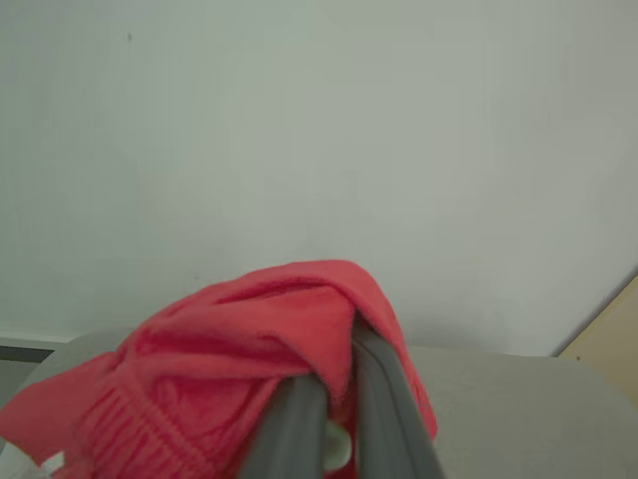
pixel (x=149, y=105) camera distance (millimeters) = 441
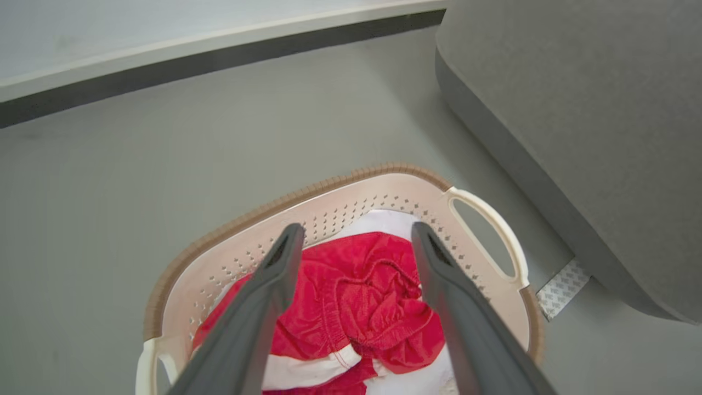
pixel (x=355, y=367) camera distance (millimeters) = 247
